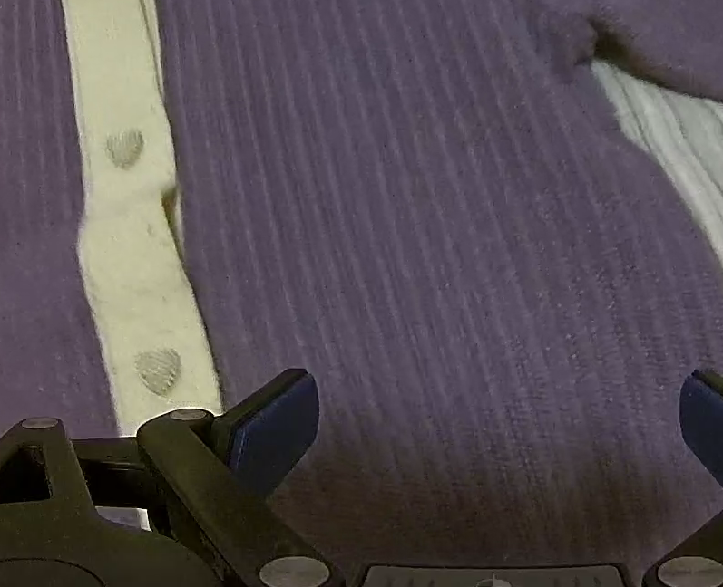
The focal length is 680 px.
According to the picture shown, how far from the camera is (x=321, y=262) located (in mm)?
250

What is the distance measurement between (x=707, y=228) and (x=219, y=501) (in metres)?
0.238

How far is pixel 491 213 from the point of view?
249 mm

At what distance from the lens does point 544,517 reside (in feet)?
0.740

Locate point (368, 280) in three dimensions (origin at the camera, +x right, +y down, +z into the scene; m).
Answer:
(0.003, -0.005, 0.247)

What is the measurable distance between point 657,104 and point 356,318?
0.522ft

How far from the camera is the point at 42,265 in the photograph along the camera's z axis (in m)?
0.253

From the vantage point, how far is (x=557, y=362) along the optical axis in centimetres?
23.5

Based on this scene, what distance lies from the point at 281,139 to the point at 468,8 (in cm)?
9.7

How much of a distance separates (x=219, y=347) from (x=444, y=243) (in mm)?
92

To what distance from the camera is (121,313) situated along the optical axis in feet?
0.801

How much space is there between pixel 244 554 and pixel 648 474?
19.7cm

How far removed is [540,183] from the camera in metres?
0.250

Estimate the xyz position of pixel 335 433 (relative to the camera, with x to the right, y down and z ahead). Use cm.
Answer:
(-1.0, 4.9, 23.4)

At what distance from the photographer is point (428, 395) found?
0.236 m

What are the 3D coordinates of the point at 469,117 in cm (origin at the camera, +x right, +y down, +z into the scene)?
(4.2, -6.9, 25.8)

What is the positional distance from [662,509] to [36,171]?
0.923ft

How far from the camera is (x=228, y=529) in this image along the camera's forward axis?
7.3 cm
